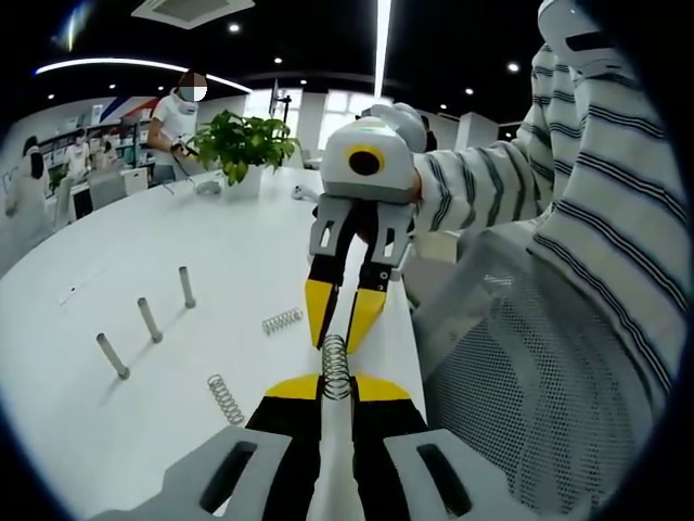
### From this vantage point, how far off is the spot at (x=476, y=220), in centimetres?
Approx. 26.3 centimetres.

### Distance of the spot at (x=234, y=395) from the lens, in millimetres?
Approx. 177 millimetres.

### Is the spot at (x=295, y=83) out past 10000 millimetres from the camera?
No.

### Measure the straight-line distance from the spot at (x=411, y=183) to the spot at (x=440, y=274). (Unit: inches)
Approx. 45.0 inches.

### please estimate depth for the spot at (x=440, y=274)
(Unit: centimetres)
Approx. 119.7 centimetres.

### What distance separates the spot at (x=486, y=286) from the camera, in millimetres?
Approx. 249 millimetres.

